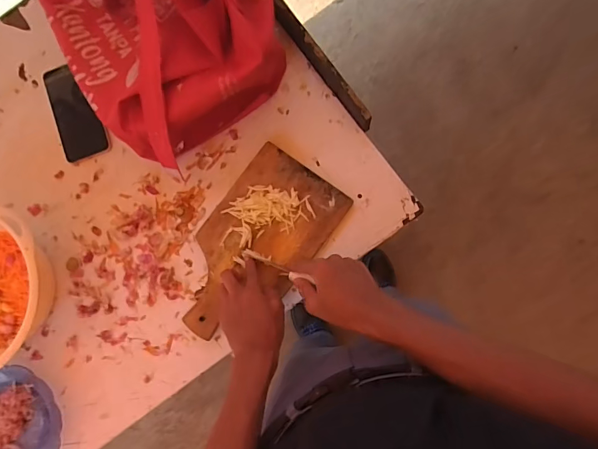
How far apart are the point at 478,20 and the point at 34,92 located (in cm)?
139.8

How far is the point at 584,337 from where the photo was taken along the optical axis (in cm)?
135.0

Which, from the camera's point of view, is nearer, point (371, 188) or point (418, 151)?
point (371, 188)

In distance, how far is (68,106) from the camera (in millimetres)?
671

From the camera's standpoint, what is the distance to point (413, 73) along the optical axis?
54.15 inches

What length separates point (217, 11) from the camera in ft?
1.607

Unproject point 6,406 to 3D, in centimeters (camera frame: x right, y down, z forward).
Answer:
(-44.9, 28.0, 62.3)

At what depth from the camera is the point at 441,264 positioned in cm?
133.9

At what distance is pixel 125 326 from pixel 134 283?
6.8 centimetres

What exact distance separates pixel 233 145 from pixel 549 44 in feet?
4.302

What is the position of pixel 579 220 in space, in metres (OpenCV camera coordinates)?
(0.906, -0.012, 1.294)

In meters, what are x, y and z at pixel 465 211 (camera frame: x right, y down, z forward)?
(0.550, -0.041, 1.328)

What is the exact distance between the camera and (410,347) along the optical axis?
1.333 feet

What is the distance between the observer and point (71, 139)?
670 mm

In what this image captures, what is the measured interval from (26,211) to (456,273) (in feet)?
3.944

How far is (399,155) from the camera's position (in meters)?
1.345

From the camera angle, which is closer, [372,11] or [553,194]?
[553,194]

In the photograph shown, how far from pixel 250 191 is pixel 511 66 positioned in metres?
1.192

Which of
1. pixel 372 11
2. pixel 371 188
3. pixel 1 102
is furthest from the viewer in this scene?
pixel 372 11

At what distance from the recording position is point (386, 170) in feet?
2.018

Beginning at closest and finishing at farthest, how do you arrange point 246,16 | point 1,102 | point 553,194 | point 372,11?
point 246,16
point 1,102
point 553,194
point 372,11

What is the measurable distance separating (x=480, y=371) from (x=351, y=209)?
1.015 feet
